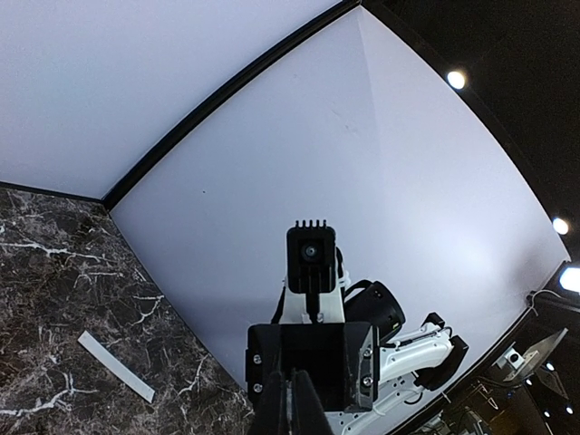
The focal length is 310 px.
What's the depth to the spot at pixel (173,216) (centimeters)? I'd estimate 79.0 centimeters.
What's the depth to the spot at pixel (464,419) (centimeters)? I'd estimate 66.3 centimeters.
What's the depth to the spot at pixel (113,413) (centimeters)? I'd estimate 32.6 centimeters.
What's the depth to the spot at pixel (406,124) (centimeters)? I'd estimate 74.5 centimeters.
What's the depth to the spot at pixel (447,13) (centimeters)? I'd estimate 165.1 centimeters.
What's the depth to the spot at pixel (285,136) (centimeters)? I'd estimate 77.5 centimeters.
